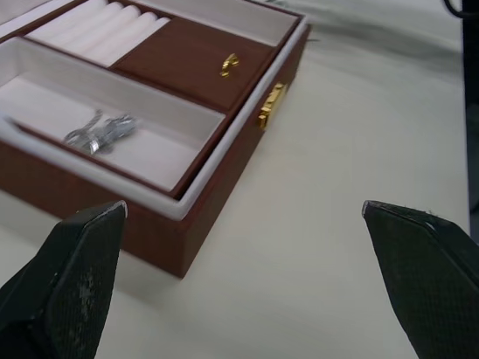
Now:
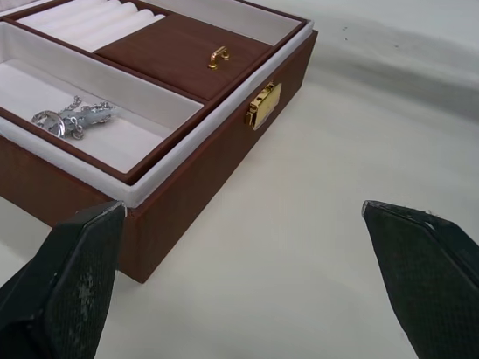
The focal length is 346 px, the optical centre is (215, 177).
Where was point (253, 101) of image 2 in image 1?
[265, 106]
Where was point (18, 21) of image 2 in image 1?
[29, 35]
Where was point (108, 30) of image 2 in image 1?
[117, 39]
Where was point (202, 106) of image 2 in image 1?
[224, 116]
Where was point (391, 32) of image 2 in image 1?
[374, 12]
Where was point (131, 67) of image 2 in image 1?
[150, 80]
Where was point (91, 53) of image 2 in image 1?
[108, 67]
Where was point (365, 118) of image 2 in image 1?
[358, 105]
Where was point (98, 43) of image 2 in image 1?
[112, 55]
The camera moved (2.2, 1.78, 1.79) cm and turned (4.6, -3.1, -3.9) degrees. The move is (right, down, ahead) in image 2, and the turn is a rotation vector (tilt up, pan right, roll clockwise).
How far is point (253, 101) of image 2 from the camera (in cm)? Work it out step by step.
Same point in image 1: (265, 106)
Lens distortion: small
With the camera's turn undone = (265, 106) rotated by (-4.6, 3.1, 3.9) degrees = (287, 138)
Parallax in y = 138 - 101 = 37 px
Pixels from centre = 138 - 177 = -39 px
Depth = (focal length · move down - pixels from centre · move ahead) / parallax = (346 · 1.78 - (-39) · 1.79) / 37 = (615.88 - (-69.81)) / 37 = 685.69 / 37 = 18.5 cm
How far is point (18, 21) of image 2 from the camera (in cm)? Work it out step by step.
Same point in image 1: (29, 35)
Lens distortion: small
With the camera's turn undone = (29, 35) rotated by (-4.6, 3.1, 3.9) degrees = (66, 59)
Parallax in x = 66 - 18 = 48 px
Pixels from centre = 66 - 215 = -149 px
Depth = (focal length · move right - pixels from centre · move ahead) / parallax = (346 · 2.2 - (-149) · 1.79) / 48 = (761.2 - (-266.71)) / 48 = 1027.91 / 48 = 21.4 cm
